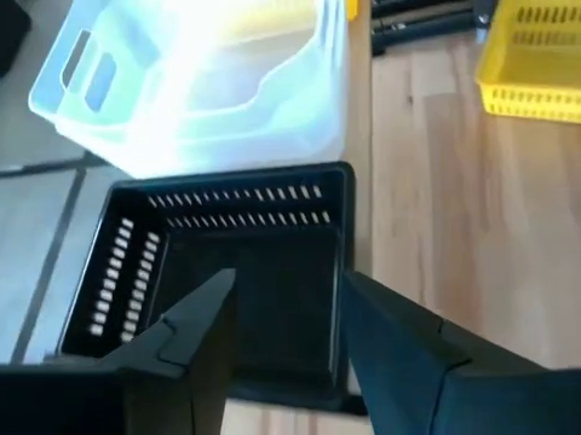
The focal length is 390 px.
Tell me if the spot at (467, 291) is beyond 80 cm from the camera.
nope

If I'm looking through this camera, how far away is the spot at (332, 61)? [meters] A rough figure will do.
0.24 m

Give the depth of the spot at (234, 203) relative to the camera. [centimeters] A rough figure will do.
24 cm

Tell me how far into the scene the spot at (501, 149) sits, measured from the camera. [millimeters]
396 mm

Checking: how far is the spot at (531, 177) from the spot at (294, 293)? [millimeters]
271 mm

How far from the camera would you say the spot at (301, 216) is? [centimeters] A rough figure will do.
24 cm

